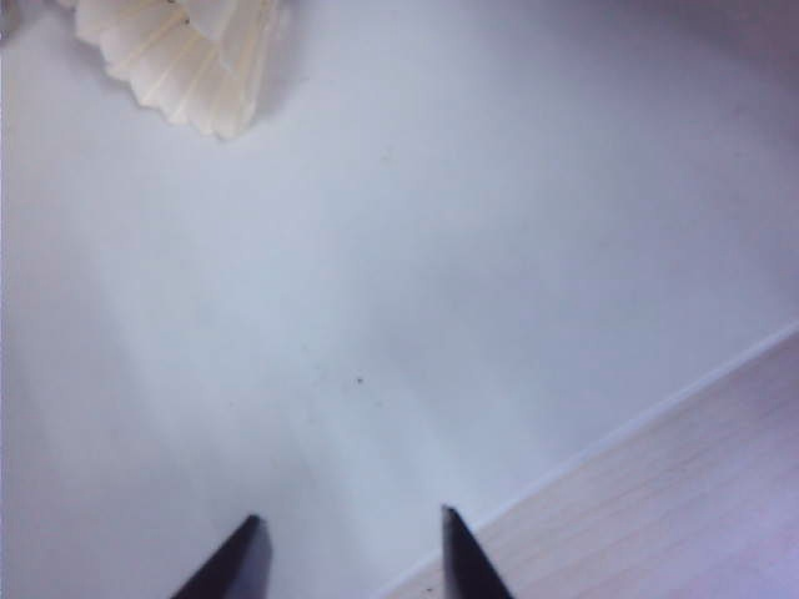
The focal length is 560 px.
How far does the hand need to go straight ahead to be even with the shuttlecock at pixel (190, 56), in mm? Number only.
161
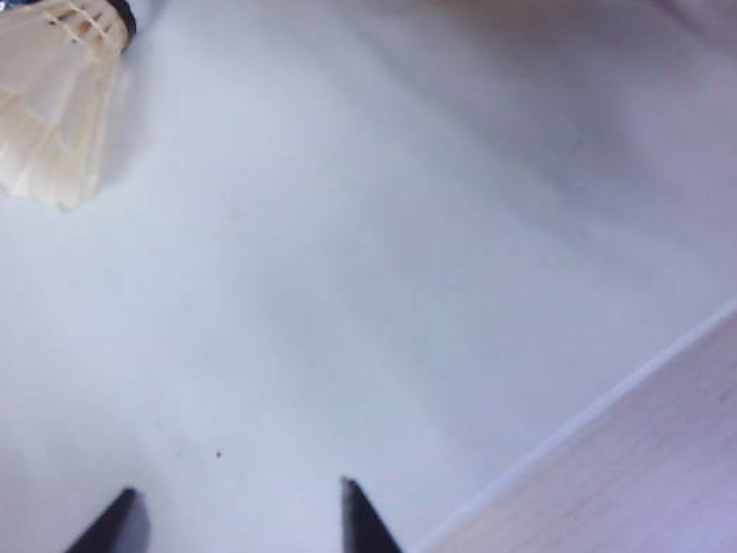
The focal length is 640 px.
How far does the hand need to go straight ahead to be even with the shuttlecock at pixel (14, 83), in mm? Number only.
112
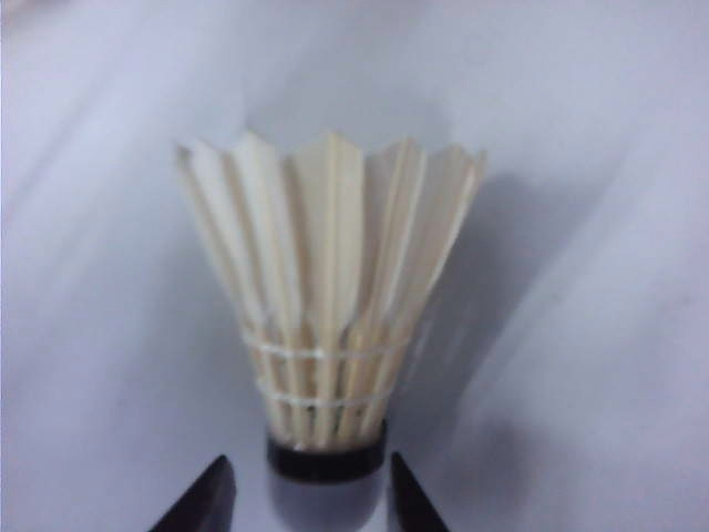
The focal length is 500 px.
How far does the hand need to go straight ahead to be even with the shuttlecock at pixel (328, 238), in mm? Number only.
15
